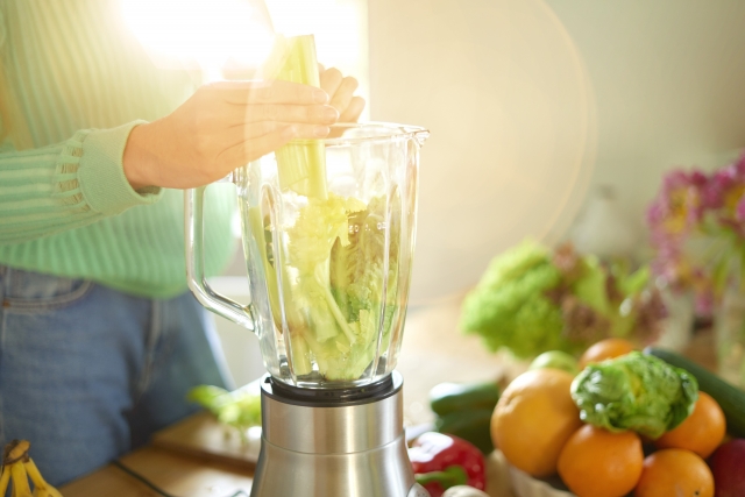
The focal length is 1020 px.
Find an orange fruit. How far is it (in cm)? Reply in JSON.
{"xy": [536, 420], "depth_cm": 98.9}
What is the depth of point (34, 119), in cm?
103.1
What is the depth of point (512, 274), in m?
1.591
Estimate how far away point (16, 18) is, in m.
1.003
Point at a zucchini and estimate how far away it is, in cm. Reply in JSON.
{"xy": [463, 397], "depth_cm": 119.8}
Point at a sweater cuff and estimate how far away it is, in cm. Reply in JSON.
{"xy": [110, 172], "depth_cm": 85.3}
